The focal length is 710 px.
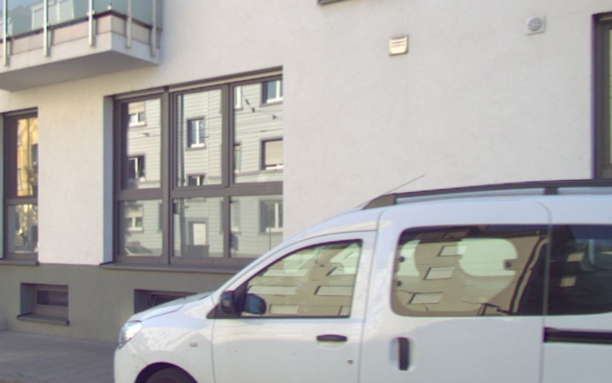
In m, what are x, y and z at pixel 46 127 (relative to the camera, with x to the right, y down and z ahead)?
(-3.91, -0.96, 10.25)

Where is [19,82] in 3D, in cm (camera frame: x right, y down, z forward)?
(-447, -168, 1057)

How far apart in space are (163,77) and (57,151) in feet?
6.66

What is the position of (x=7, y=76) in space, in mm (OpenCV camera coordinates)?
(-4650, -1775, 10519)

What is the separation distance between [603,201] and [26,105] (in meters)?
9.13

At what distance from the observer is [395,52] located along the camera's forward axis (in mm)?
7905

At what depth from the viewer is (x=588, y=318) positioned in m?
3.91

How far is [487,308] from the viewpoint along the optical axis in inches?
160

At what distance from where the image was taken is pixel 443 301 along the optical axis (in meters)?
4.22

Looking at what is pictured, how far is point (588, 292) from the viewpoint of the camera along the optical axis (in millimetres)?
3932

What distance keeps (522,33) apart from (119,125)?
5.35 m

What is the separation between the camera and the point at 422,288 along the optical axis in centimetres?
430

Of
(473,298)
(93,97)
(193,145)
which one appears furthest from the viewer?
(193,145)

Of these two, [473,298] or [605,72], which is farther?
[605,72]

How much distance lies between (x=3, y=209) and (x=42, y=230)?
125 cm

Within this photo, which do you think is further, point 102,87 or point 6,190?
point 6,190

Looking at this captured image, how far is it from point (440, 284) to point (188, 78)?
5896 millimetres

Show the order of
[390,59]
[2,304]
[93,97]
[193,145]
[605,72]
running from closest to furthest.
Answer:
[605,72], [390,59], [93,97], [2,304], [193,145]

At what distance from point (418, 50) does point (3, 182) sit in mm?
6957

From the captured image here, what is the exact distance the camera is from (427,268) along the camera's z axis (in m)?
4.31

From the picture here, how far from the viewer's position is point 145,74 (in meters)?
9.44

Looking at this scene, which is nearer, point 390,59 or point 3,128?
point 390,59

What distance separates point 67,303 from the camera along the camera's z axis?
10.2m
